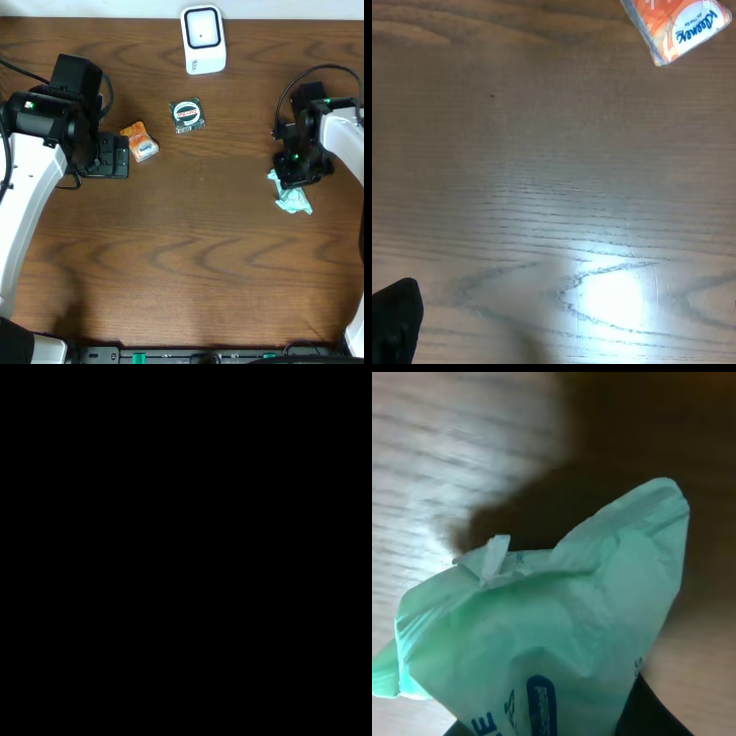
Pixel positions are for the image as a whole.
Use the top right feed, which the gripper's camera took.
Operator: Along the line the hand is pointing, how far ahead of the fingertips does the orange packet seen at (678, 26) lie?
Robot: 16.0 cm
Operator: I'm trying to aim at the orange packet seen at (678, 26) — tell me the sideways and up/down shift.
Robot: 6.5 cm to the right, 7.0 cm up
